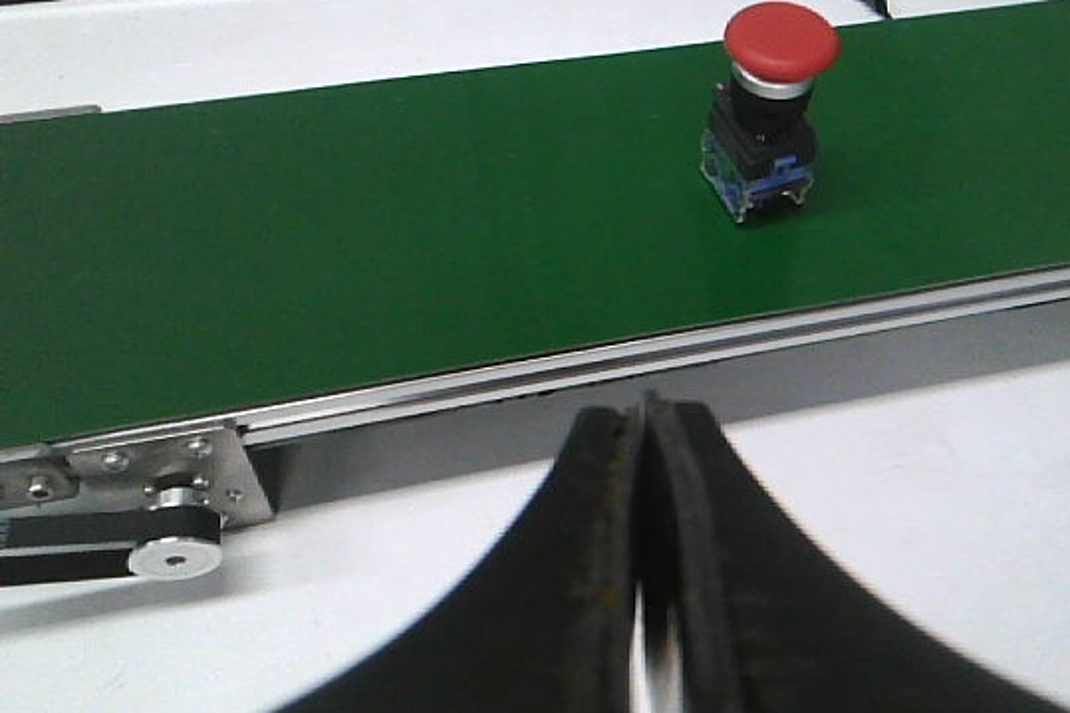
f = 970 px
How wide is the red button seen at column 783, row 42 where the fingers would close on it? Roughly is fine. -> 4 cm
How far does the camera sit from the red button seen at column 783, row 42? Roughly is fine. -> 31 cm
